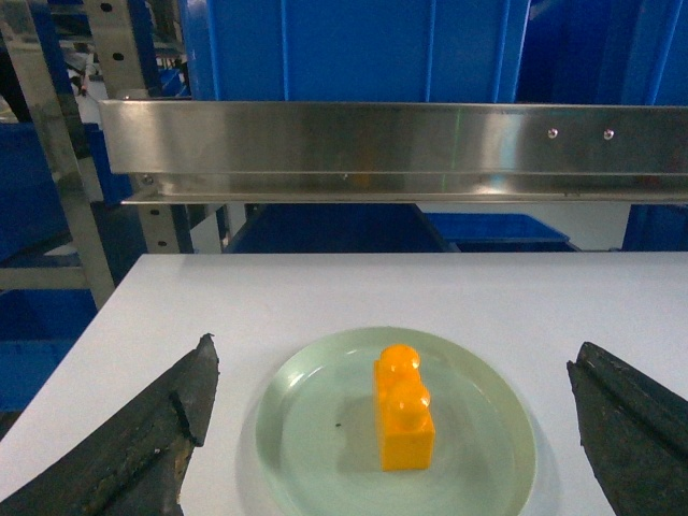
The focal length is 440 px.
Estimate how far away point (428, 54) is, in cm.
39.7
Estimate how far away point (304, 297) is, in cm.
44.6
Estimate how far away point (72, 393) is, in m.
0.334
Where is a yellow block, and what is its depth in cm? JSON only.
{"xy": [403, 409], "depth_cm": 25.7}
